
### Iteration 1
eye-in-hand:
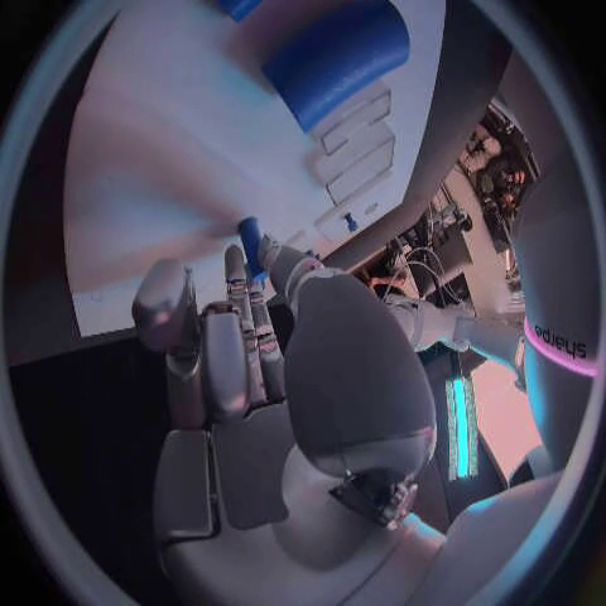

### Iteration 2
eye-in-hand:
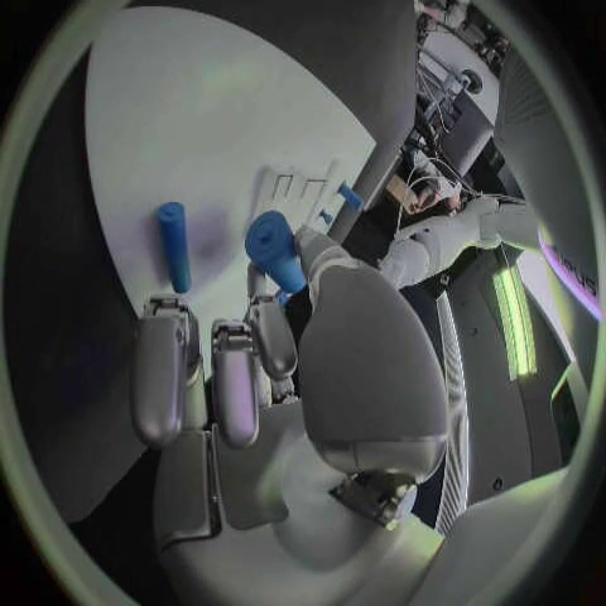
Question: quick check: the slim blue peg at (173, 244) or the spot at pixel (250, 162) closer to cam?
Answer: slim blue peg at (173, 244)

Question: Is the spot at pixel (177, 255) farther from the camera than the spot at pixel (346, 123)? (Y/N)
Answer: N.

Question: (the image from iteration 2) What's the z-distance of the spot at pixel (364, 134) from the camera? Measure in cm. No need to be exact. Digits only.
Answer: 20

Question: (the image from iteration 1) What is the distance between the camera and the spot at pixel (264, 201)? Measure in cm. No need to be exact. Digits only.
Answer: 13

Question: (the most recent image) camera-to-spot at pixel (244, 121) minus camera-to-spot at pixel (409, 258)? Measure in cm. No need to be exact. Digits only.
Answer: -24

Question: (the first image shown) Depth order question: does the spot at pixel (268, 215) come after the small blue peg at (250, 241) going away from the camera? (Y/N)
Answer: Y.

